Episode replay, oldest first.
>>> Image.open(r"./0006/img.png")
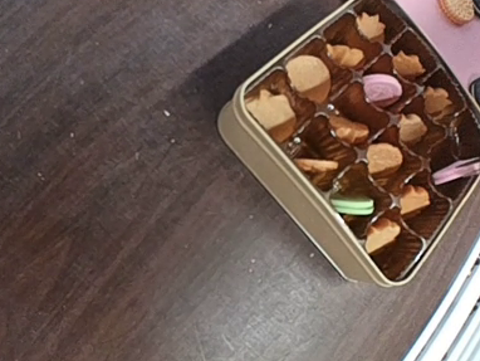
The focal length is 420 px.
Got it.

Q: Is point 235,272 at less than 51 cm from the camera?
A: yes
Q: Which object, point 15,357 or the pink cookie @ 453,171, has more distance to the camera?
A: the pink cookie @ 453,171
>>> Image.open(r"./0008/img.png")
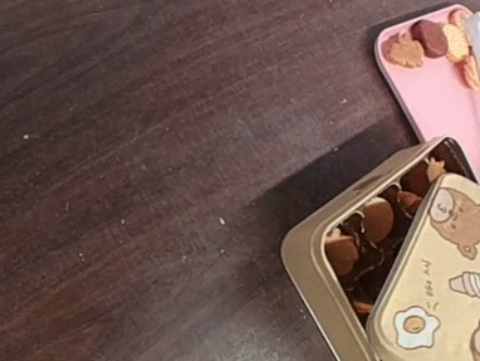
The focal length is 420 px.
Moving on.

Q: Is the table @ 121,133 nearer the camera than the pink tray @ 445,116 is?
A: yes
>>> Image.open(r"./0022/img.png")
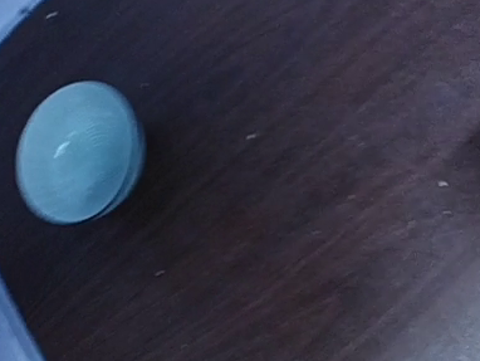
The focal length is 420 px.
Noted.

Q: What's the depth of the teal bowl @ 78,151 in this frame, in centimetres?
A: 33.9 cm
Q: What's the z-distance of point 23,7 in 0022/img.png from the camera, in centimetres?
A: 42.6 cm
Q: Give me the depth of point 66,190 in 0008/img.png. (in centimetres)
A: 27.0 cm
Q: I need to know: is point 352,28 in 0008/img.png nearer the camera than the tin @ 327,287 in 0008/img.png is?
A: no
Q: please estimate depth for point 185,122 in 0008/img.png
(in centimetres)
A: 31.1 cm
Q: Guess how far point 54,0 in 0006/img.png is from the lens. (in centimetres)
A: 29.6 cm
